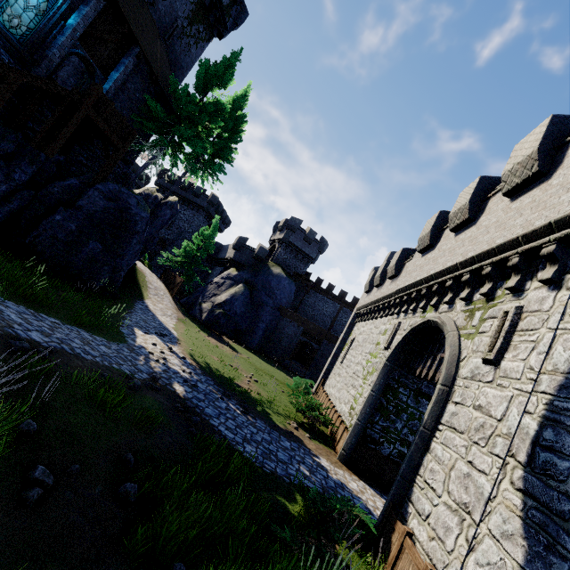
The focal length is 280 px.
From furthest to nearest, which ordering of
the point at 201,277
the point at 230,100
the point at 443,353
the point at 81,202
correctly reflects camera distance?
1. the point at 201,277
2. the point at 230,100
3. the point at 81,202
4. the point at 443,353

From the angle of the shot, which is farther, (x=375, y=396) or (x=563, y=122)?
(x=375, y=396)

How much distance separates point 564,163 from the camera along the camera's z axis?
22.9 ft

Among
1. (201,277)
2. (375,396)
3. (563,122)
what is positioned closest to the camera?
(563,122)

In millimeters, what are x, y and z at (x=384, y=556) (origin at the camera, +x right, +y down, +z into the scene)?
(2232, 6096, 6406)

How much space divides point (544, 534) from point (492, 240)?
273 inches

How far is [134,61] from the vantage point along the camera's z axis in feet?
55.9

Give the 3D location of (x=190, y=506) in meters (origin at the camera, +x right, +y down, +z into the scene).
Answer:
(-1.60, 3.73, 4.80)

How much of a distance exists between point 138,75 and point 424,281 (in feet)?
69.3

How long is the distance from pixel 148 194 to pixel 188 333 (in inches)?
445

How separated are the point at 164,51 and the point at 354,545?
2876 cm

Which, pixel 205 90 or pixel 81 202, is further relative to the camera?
pixel 205 90

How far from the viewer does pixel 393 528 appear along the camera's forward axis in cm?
660

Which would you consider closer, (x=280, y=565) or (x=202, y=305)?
(x=280, y=565)

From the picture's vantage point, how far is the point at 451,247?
11.2 metres

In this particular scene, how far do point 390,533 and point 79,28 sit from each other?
23.1 m

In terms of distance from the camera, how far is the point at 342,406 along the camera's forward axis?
1603 cm

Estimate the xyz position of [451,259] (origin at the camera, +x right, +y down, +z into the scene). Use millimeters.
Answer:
(6166, -937, 10523)

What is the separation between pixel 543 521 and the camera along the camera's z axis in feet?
13.2

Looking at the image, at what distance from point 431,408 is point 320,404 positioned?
8.47 m

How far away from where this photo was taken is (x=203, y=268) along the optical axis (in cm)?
3353

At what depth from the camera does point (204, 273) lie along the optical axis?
153 ft

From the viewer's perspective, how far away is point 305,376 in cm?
3062
